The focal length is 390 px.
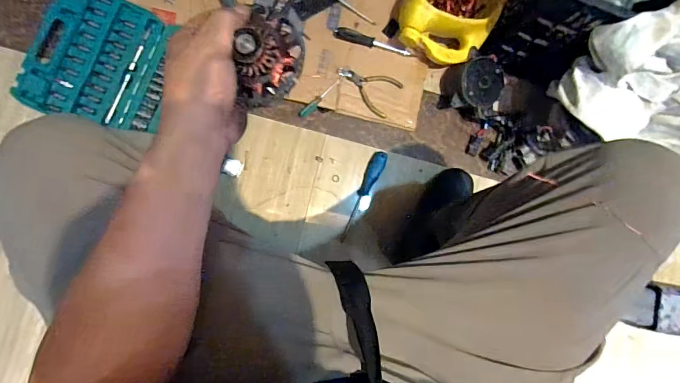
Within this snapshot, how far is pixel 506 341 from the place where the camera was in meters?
0.396

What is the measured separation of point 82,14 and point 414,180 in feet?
2.349

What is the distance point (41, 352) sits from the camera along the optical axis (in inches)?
11.05

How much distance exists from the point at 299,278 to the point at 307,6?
2.040 ft

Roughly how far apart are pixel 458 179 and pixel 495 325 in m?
0.445

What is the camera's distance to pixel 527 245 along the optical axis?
38.9 centimetres

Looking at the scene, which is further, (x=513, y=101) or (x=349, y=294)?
(x=513, y=101)

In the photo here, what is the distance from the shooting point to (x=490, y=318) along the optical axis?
1.320 ft

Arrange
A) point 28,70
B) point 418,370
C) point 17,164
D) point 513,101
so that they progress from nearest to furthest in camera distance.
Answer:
point 17,164 < point 418,370 < point 28,70 < point 513,101

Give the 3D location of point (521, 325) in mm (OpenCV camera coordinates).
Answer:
(183, 135, 390)

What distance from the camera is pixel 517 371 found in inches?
15.55

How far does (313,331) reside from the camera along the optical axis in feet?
1.229

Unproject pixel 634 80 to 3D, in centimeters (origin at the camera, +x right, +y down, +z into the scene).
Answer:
(49.9, -18.8, 65.4)

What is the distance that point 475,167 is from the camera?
83.9 cm

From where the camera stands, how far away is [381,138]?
80.8 centimetres

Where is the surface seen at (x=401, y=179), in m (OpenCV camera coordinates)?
(0.126, -0.024, 0.793)

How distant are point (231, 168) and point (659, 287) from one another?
0.879m

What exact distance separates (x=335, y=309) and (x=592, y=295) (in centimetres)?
24.0

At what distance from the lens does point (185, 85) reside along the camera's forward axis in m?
0.274

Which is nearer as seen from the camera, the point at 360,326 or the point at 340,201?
the point at 360,326

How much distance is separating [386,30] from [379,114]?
18.0 centimetres

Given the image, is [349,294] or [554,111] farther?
[554,111]

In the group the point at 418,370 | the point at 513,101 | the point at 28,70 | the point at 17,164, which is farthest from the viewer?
the point at 513,101
